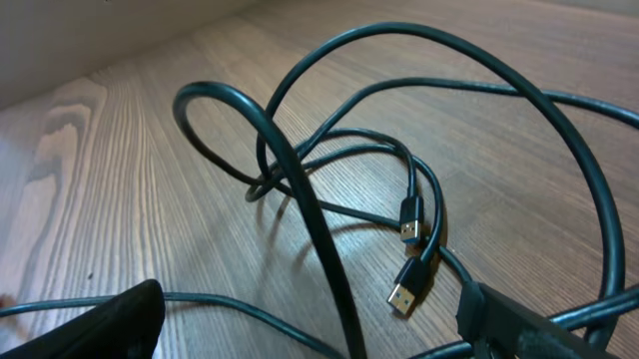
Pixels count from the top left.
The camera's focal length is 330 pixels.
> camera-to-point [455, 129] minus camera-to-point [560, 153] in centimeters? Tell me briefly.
About 4.3 cm further away.
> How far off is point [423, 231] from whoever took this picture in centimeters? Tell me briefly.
21.2 cm.
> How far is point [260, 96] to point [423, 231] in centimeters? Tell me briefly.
My estimate is 26.8 cm.
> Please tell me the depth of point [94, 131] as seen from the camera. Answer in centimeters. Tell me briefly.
Its depth is about 43.6 cm.
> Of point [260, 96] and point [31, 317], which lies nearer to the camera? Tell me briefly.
Point [31, 317].
